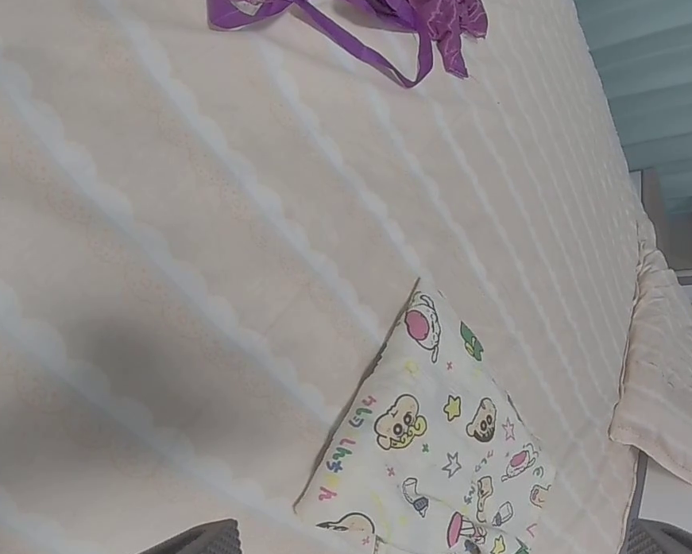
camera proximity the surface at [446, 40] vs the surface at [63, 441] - the surface at [63, 441]
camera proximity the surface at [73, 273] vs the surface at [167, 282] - the surface at [73, 273]
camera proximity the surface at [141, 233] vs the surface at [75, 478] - the surface at [75, 478]
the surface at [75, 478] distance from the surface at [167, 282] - 11 cm
